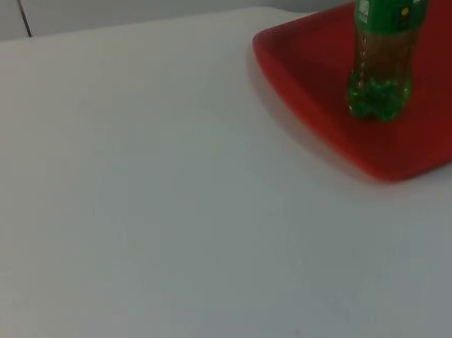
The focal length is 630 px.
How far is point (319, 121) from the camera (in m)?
0.583
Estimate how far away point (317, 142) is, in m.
0.600
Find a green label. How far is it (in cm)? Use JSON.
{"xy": [383, 12], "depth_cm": 51.9}
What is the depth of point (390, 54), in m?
0.554
